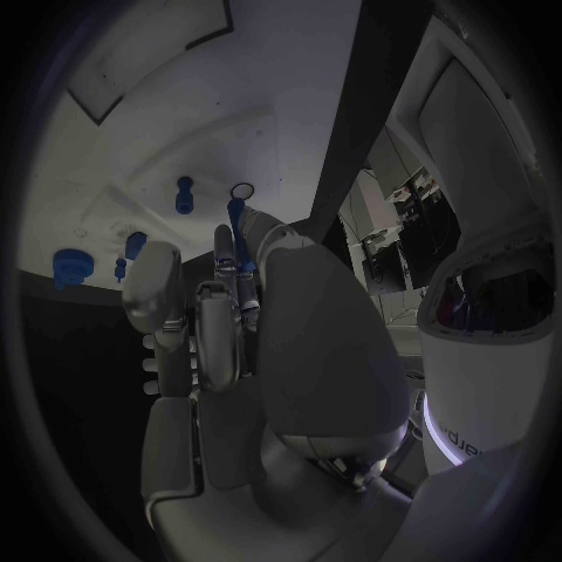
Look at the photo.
From where the picture was taken, the point at x=144, y=193 is about 9 cm away.
The estimated depth of the point at x=201, y=246 from the camera is 21 cm.
The point at x=395, y=271 sits 125 cm from the camera.
Depth comparison of the point at x=289, y=124 and the point at x=301, y=152: the farther is the point at x=301, y=152.
From the lens, the point at x=389, y=218 is about 131 cm away.
In the real scene, the point at x=289, y=124 and the point at x=395, y=271 are separated by 160 cm, point to point.
In camera coordinates, the point at x=148, y=197 has a depth of 10 cm.
